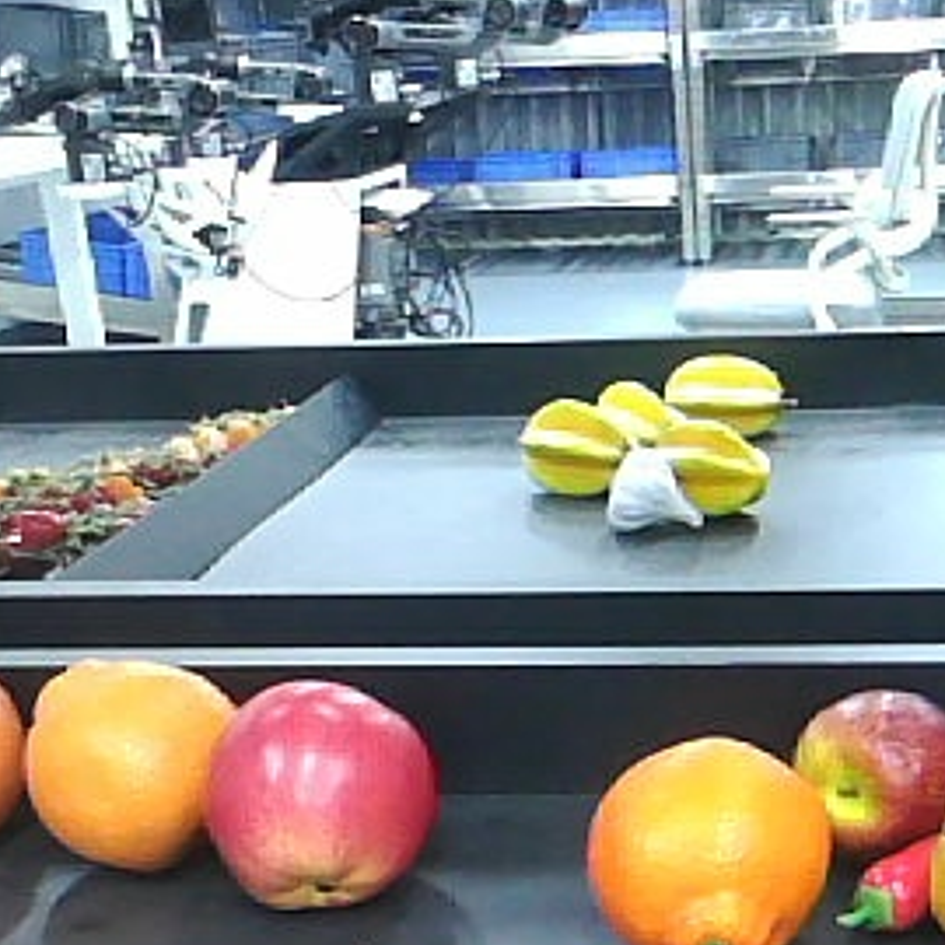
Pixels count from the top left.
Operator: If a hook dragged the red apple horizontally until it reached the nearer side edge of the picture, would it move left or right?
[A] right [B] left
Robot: B
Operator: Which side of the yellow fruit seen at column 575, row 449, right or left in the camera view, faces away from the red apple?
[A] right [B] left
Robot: A
